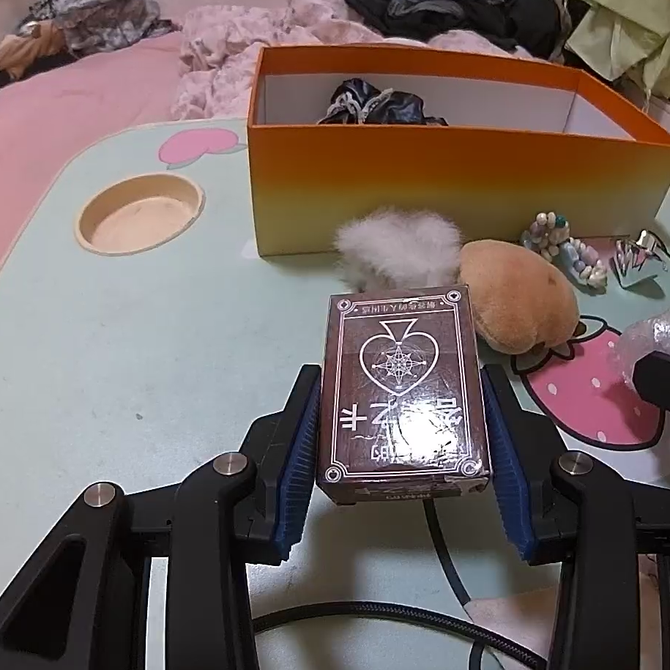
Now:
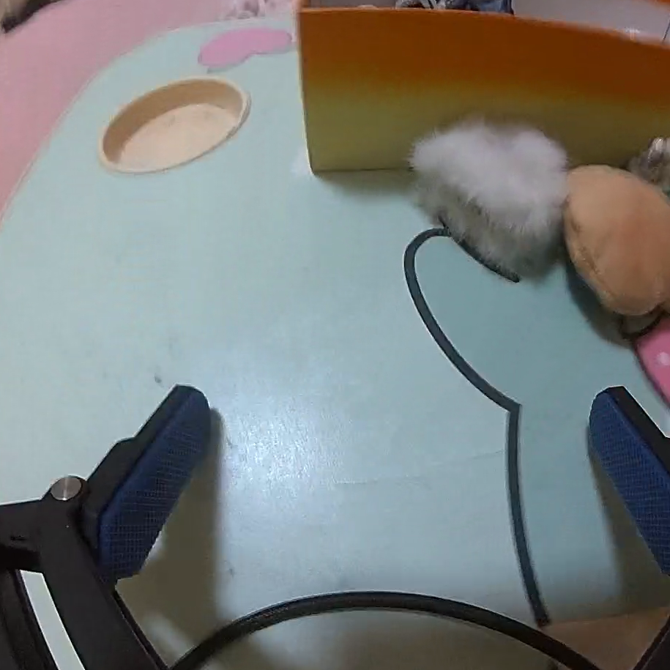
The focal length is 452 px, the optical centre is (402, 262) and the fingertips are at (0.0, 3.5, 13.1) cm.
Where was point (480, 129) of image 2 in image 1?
[390, 217]
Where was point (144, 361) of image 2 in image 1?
[126, 404]
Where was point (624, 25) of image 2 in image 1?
[526, 115]
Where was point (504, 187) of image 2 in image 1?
[406, 262]
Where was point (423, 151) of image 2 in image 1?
[344, 236]
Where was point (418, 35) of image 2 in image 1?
[343, 145]
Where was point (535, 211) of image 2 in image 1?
[431, 279]
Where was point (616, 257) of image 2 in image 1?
[497, 309]
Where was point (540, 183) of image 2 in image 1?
[435, 257]
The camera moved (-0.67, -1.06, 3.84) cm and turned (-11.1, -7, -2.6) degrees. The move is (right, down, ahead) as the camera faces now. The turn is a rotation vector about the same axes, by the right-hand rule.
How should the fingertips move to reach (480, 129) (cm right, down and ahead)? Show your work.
In image 1: (390, 217)
Lens distortion: too large to triangulate
Depth ~ 14.9 cm
Right of the camera ~ 2.7 cm
Down from the camera ~ -4.5 cm
From the fingertips = (right, down, depth) - fingertips = (2.7, -4.5, 14.9) - (0.0, 3.5, 13.1) = (2.7, -8.0, 1.8) cm
Would the fingertips close on that exact spot? no
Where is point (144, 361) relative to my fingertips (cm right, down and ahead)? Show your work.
In image 1: (126, 404)
Lens distortion: too large to triangulate
Depth ~ 11.7 cm
Right of the camera ~ -7.7 cm
Down from the camera ~ 3.0 cm
From the fingertips = (right, down, depth) - fingertips = (-7.7, 3.0, 11.7) - (0.0, 3.5, 13.1) = (-7.7, -0.5, -1.4) cm
Would the fingertips close on that exact spot? no
